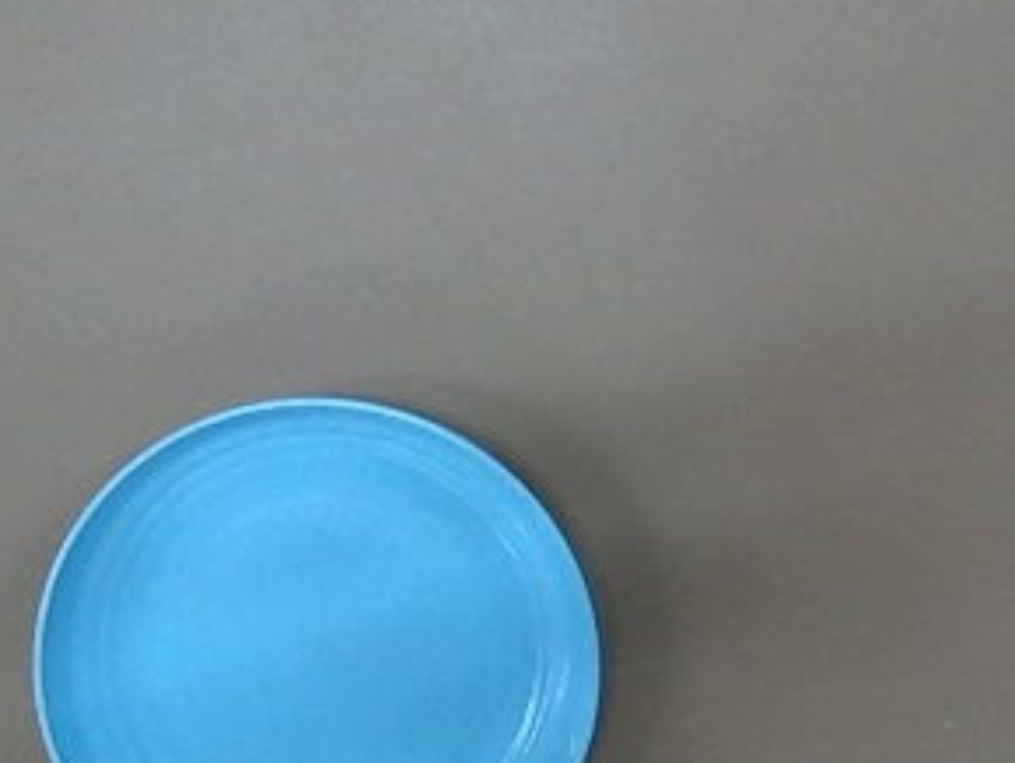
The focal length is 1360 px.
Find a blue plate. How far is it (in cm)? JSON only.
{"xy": [320, 666], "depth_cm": 49.2}
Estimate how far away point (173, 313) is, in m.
0.48
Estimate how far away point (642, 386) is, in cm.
49.2
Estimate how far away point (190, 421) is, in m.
0.49
